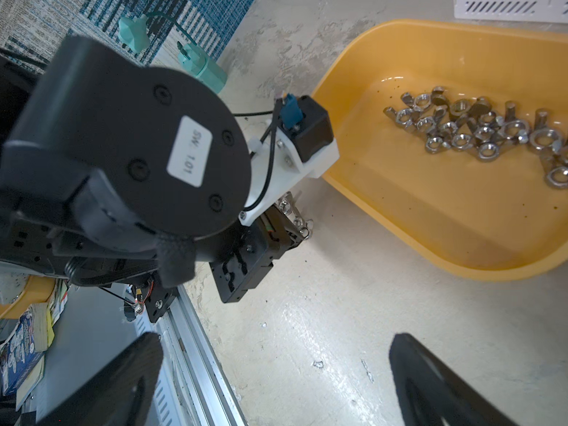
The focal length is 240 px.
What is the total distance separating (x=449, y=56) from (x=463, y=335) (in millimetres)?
235

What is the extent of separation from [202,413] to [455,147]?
1.356 ft

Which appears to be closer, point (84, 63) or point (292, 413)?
point (84, 63)

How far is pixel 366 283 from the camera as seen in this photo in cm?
25.8

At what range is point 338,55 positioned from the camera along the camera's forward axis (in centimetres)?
38.2

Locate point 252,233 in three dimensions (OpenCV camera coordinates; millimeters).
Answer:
(-24, 14, 185)

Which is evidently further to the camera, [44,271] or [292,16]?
[292,16]

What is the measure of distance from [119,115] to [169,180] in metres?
0.021

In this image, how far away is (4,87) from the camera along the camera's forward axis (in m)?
0.091

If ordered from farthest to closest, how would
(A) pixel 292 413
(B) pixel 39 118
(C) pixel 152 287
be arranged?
(C) pixel 152 287 > (A) pixel 292 413 > (B) pixel 39 118

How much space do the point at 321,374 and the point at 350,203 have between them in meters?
0.174

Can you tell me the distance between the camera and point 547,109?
21.2 centimetres

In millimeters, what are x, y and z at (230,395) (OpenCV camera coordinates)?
(-67, 210, 304)

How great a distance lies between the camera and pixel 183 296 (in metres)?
0.407

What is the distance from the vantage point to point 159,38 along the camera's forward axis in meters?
0.558

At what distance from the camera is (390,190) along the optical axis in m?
0.270

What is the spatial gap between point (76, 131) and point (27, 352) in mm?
898

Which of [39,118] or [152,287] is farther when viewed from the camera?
[152,287]

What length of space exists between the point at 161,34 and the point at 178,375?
656 mm

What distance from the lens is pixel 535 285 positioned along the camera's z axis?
19.2cm

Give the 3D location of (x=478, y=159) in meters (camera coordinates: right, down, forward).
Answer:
(0.182, -0.047, 0.236)

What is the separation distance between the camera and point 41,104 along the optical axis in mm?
60

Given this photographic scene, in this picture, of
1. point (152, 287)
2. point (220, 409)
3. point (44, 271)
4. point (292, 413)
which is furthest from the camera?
point (152, 287)
